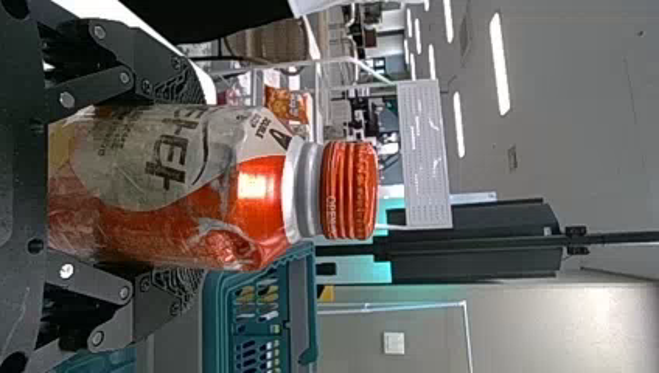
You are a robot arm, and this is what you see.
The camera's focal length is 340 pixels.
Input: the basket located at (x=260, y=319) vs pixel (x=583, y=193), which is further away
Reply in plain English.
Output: Pixel (x=583, y=193) is further away.
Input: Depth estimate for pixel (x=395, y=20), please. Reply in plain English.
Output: 9.23 m or so.
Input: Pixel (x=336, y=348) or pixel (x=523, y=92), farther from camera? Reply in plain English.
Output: It would be pixel (x=523, y=92).
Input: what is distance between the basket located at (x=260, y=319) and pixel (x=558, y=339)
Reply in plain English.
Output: About 2.15 m apart.
